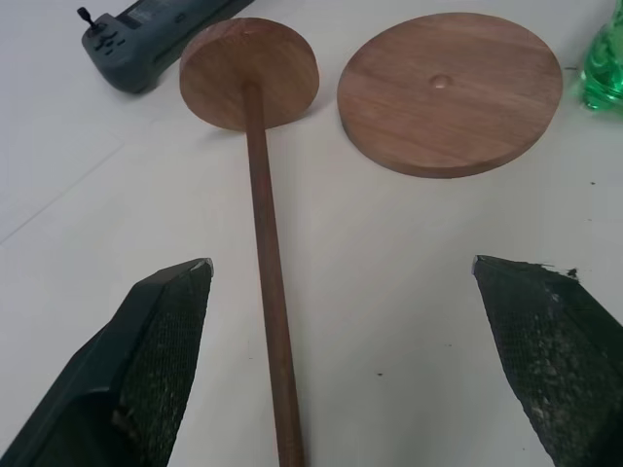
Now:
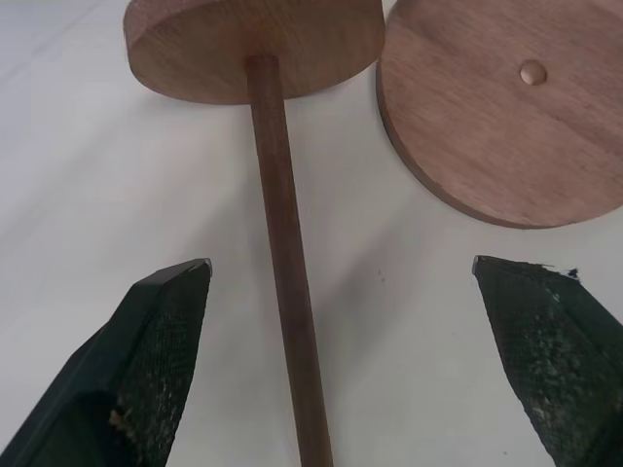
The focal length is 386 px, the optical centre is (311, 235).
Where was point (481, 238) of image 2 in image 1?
[416, 187]
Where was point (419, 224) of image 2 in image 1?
[369, 183]
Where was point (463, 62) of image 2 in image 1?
[391, 84]
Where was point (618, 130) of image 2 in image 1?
[509, 102]
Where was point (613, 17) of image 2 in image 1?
[494, 43]
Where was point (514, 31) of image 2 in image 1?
[425, 62]
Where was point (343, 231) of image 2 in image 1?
[316, 194]
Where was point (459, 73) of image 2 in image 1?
[389, 90]
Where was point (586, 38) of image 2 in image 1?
[477, 56]
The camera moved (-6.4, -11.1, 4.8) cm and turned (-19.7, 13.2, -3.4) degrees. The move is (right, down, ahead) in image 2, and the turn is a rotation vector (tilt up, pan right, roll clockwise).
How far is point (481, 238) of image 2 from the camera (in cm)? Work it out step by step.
Match in image 1: (416, 187)
Lens distortion: small
Corrected for the turn = (416, 187) rotated by (19.7, -13.2, 3.4) degrees = (337, 49)
Disparity in y = 49 - 238 = -189 px
Pixels from centre = 49 - 235 = -186 px
Depth = (focal length * move down - pixels from centre * move ahead) / disparity = (386 * (-11.1) - (-186) * 4.8) / (-189) = (-4284.6 - (-892.8)) / (-189) = -3391.8 / (-189) = 17.9 cm
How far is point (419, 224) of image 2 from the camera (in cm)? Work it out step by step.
Match in image 1: (369, 183)
Lens distortion: small
Corrected for the turn = (369, 183) rotated by (19.7, -13.2, 3.4) degrees = (288, 37)
Disparity in y = 37 - 224 = -187 px
Pixels from centre = 37 - 235 = -198 px
Depth = (focal length * move down - pixels from centre * move ahead) / disparity = (386 * (-11.1) - (-198) * 4.8) / (-187) = (-4284.6 - (-950.4)) / (-187) = -3334.2 / (-187) = 17.8 cm
